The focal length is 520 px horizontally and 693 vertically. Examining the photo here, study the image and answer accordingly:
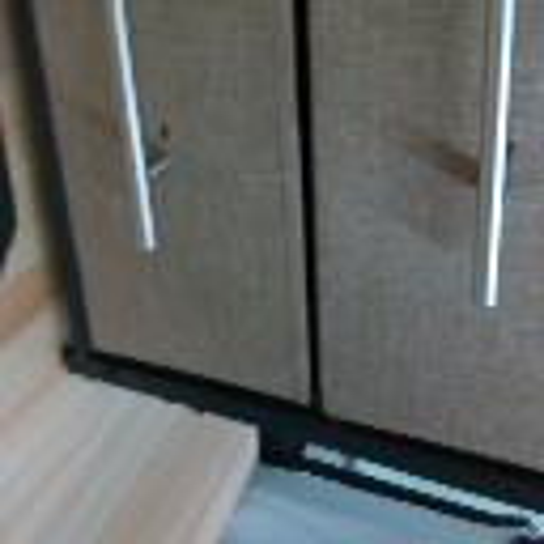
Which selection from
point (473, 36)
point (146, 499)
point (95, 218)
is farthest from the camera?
point (146, 499)

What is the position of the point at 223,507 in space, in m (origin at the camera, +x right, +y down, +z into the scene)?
(-0.069, 0.246, 0.729)

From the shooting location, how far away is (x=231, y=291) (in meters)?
0.375

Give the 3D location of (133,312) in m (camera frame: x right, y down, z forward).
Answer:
(-0.112, 0.025, 0.423)

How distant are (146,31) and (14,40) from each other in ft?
0.434

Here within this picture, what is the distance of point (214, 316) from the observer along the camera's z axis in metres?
0.388

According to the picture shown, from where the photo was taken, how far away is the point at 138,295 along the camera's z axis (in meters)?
0.417

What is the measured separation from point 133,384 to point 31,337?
8.7 cm

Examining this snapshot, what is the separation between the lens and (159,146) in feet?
1.194

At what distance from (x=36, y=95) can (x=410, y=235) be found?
28.7cm

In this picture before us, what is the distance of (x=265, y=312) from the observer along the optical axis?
1.204 ft

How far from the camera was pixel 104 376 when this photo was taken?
0.452 meters

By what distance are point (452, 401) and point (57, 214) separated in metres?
0.315

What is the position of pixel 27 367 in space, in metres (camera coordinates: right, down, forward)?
(-0.201, 0.059, 0.433)

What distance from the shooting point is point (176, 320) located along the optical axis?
0.407m

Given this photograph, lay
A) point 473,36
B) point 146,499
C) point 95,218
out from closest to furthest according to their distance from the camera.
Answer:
1. point 473,36
2. point 95,218
3. point 146,499

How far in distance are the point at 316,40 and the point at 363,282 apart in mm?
111

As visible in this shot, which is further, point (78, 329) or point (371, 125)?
point (78, 329)

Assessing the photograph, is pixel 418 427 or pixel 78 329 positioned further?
pixel 78 329

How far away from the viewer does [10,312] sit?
16.42 inches

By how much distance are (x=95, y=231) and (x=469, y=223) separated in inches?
10.95

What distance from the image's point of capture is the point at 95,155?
39.6 centimetres

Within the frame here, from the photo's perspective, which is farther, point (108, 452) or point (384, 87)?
point (108, 452)
